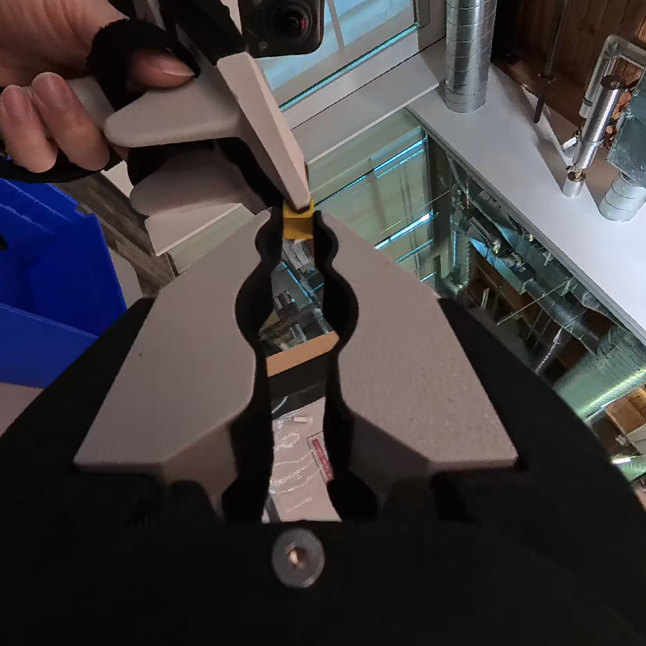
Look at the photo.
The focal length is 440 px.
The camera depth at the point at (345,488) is 0.50 m.
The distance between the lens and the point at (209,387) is 0.08 m.
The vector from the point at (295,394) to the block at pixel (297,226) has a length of 0.43 m.
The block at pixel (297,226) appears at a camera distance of 0.15 m.
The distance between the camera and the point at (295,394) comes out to 0.56 m.
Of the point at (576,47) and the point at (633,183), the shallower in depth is the point at (633,183).
